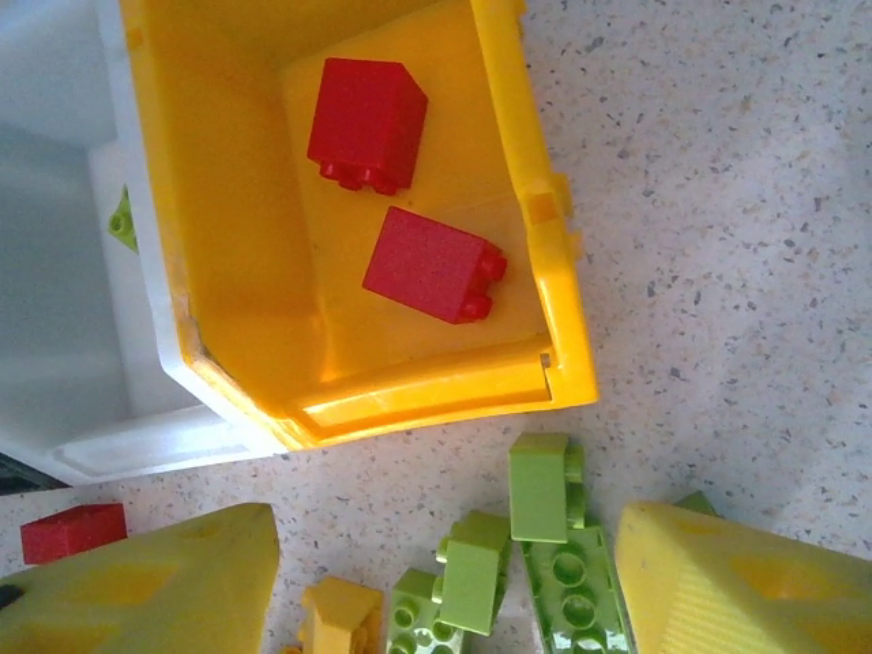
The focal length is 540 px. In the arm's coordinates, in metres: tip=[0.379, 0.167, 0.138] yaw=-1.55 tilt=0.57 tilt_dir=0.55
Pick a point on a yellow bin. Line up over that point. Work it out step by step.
Yellow bin: pixel (324, 361)
Where the gripper would land: (533, 434)
Error right in the picture ≈ -0.089 m
Error up in the picture ≈ 0.027 m
Picture right, in the arm's axes = (cos(yaw), sin(yaw)) = (cos(-1.55), sin(-1.55)) = (0.021, -1.000)
Picture up, in the arm's axes = (-sin(yaw), cos(yaw)) = (1.000, 0.021)
Move = error right * picture right + error up * picture up = -0.089 * (0.021, -1.000) + 0.027 * (1.000, 0.021) = (0.025, 0.090) m
Goal = tip + move = (0.379, 0.167) + (0.025, 0.090) = (0.404, 0.257) m
Distance to move = sqrt(0.025^2 + 0.090^2) = 0.093 m
Already lined up (within 0.02 m)? 0.093 >= 0.02, so no
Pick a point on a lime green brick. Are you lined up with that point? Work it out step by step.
Lime green brick: pixel (547, 491)
Where the gripper would land: (533, 434)
Error right in the picture ≈ 0.006 m
Error up in the picture ≈ -0.017 m
Picture right, in the arm's axes = (cos(yaw), sin(yaw)) = (cos(-1.55), sin(-1.55)) = (0.021, -1.000)
Picture up, in the arm's axes = (-sin(yaw), cos(yaw)) = (1.000, 0.021)
Move = error right * picture right + error up * picture up = 0.006 * (0.021, -1.000) + (-0.017) * (1.000, 0.021) = (-0.017, -0.006) m
Goal = tip + move = (0.379, 0.167) + (-0.017, -0.006) = (0.362, 0.161) m
Distance to move = sqrt((-0.017)^2 + (-0.006)^2) = 0.018 m
Lined up (within 0.02 m)? 0.018 < 0.02, so yes
